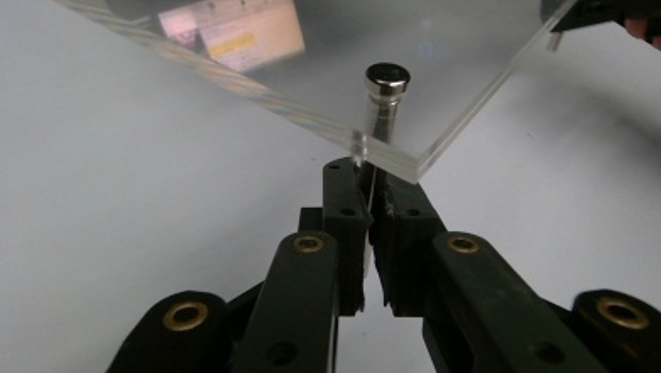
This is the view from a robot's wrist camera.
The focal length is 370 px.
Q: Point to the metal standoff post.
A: 379,127
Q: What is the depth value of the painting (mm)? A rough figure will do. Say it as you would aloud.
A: Not found.
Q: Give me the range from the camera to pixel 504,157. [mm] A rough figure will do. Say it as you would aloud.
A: Two hundred seventeen millimetres.
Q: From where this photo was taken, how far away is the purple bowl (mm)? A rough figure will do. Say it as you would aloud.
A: No purple bowl visible.
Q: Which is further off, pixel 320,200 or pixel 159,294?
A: Pixel 320,200.
